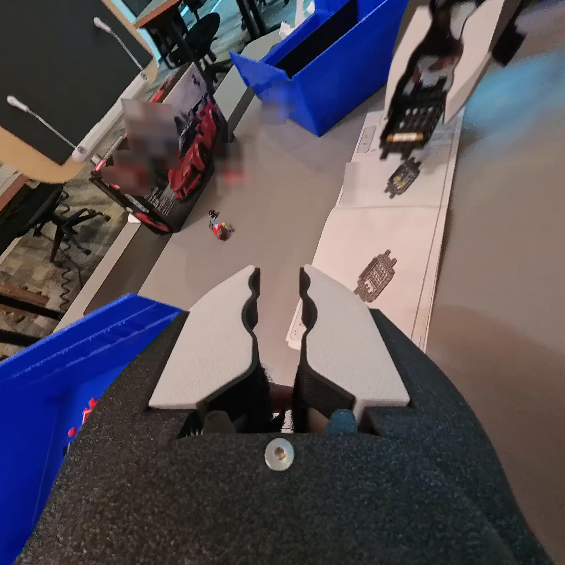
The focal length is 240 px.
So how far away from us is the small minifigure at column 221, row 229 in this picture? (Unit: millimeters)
391
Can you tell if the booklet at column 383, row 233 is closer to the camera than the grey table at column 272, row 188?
yes
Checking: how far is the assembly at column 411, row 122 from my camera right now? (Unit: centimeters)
27.5
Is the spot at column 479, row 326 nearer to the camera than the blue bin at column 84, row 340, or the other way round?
spot at column 479, row 326
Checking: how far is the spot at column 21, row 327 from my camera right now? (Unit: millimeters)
2071
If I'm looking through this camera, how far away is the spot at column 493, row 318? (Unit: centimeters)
20.4
